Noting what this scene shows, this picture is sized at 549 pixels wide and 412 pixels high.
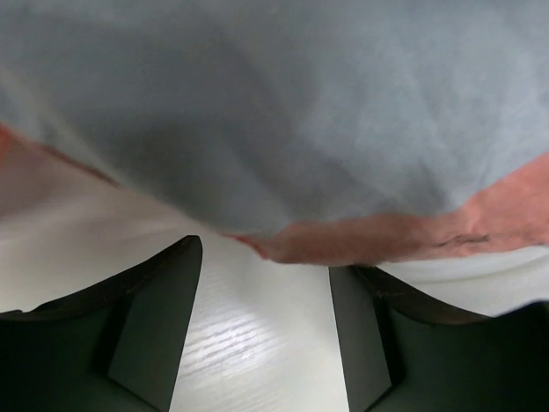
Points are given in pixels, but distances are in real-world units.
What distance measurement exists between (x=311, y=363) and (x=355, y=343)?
0.156m

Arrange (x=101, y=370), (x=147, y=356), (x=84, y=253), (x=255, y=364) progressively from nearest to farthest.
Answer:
(x=101, y=370)
(x=147, y=356)
(x=84, y=253)
(x=255, y=364)

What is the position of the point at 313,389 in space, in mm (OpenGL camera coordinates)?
(28, -130, -242)

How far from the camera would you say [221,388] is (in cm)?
20.1

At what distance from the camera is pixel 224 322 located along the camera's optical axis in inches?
7.98

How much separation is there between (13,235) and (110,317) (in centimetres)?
10.8

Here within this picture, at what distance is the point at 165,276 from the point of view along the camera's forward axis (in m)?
0.106

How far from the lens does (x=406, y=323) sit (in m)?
0.064

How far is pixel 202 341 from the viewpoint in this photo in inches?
7.66

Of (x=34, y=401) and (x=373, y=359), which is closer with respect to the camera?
(x=34, y=401)

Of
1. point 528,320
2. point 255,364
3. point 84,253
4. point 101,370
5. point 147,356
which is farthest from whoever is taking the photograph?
point 255,364

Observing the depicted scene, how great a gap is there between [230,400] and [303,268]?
0.093 m

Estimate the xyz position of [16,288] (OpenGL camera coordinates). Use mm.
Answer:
(-111, -35, -147)

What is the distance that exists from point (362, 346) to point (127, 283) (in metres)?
0.065

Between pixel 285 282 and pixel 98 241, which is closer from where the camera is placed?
pixel 98 241

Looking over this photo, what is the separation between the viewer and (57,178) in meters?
0.156

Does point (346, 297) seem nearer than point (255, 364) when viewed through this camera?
Yes

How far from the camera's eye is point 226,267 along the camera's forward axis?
20.5 centimetres

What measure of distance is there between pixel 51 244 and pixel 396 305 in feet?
0.489

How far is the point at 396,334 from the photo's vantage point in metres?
0.067

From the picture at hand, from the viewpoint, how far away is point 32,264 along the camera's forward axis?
150 mm

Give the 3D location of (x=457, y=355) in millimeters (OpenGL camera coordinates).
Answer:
(26, -21, -48)

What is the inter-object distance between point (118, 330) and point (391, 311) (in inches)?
2.33
